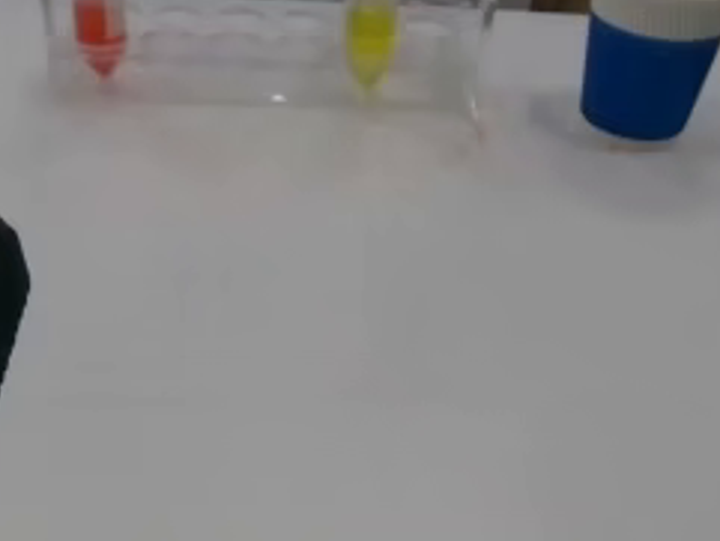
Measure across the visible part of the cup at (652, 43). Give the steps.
Physical size ~ 6.4 cm
Endpoints: (590, 37), (718, 50)
Size in the image = sqrt((718 - 590)**2 + (50 - 37)**2) = 129 px
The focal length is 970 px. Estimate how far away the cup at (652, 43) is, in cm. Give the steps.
Distance = focal length * physical size / size in the image = 970 * 6.4 / 129 = 48.1 cm
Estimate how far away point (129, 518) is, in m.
0.32
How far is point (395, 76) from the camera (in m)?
0.55
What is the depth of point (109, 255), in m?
0.43
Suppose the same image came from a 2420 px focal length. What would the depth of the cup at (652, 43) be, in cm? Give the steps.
Distance = focal length * physical size / size in the image = 2420 * 6.4 / 129 = 120.1 cm
